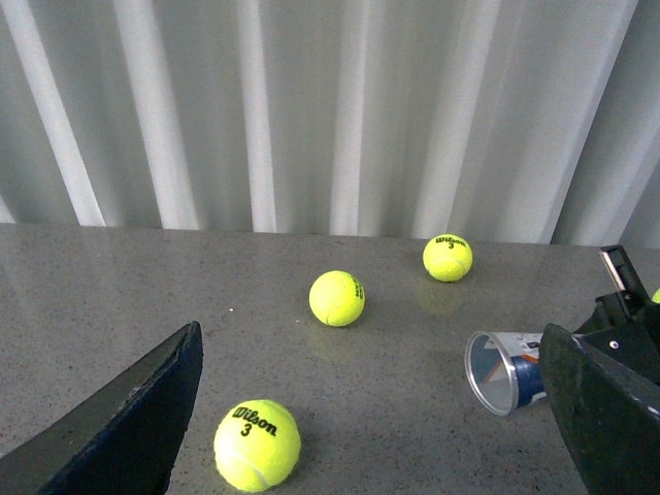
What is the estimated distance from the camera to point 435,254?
0.58 metres

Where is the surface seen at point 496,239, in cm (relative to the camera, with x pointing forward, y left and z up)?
(73.0, -29.7, 2.5)

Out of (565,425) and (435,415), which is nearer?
(565,425)

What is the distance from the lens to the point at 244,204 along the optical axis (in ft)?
2.26

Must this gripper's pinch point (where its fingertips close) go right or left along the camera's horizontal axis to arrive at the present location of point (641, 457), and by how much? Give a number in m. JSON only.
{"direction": "right", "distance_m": 0.046}

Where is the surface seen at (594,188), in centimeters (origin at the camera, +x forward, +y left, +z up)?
(67.8, -44.1, 10.9)

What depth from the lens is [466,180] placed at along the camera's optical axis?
657 mm

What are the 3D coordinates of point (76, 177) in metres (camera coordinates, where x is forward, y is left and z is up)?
(0.634, 0.392, 0.118)

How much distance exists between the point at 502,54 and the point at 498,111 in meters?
0.08

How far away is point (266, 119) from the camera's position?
1.931 feet

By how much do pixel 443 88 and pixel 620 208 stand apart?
1.210ft

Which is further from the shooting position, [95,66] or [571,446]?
[95,66]

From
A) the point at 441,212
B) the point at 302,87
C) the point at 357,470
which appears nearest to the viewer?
the point at 357,470

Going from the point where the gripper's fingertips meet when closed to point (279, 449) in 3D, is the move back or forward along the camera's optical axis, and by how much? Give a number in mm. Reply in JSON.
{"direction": "forward", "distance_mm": 211}

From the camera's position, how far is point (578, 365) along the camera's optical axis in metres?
0.09

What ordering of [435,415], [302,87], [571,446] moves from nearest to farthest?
[571,446] → [435,415] → [302,87]

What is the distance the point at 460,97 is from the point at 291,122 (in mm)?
247

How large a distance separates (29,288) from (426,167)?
0.59 m

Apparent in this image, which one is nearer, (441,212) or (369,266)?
(369,266)

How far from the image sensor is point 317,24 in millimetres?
543

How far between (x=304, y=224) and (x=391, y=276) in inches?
7.55

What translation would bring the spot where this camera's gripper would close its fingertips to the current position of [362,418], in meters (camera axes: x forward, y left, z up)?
(0.296, -0.023, -0.138)

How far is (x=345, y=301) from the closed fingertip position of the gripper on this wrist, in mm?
374

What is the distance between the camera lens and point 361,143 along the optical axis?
609mm

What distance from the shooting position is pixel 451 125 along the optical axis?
61.0 centimetres

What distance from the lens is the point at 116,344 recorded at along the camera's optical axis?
459mm

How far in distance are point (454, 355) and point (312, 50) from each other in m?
0.44
